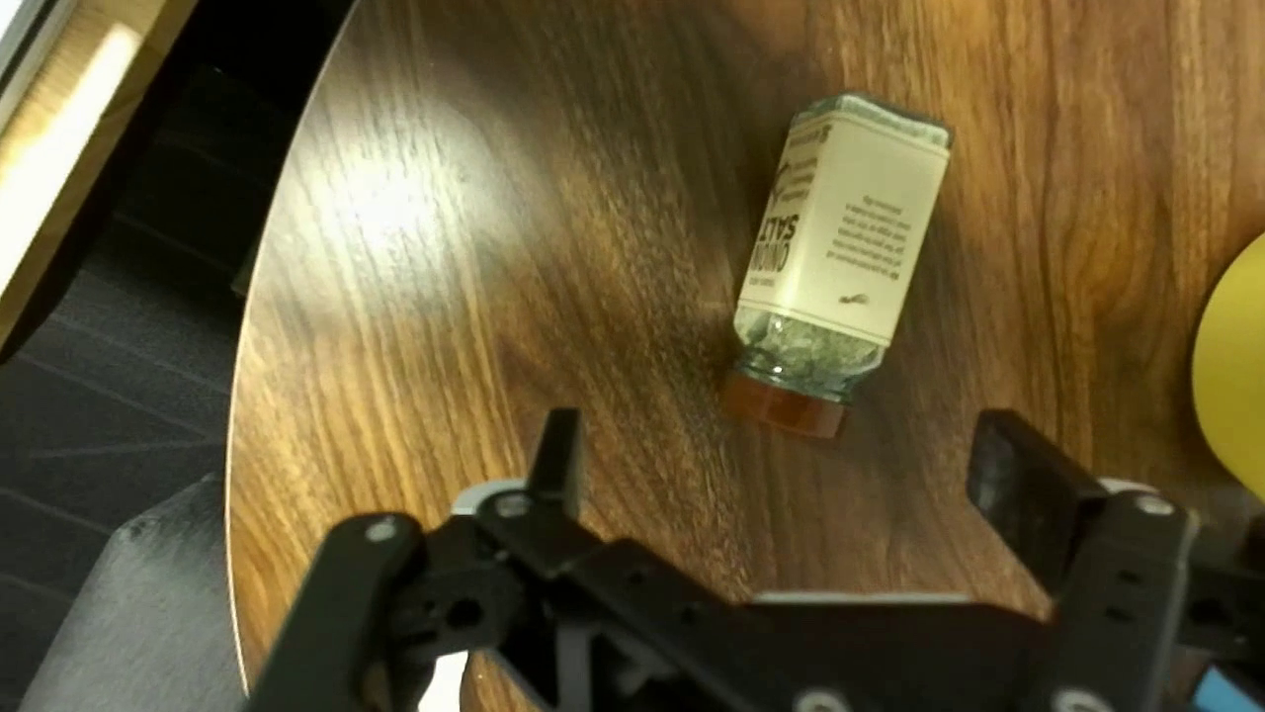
(1) how far away is the bottle at (x=863, y=161) from the camera in this shot
I need it in metres.
Solution: 0.220 m.
(2) How much length does the bottle at (x=863, y=161) have (metres)?
Solution: 0.104 m.
(3) Width across the bottle at (x=863, y=161), please. I need it in metres.
Solution: 0.052 m.
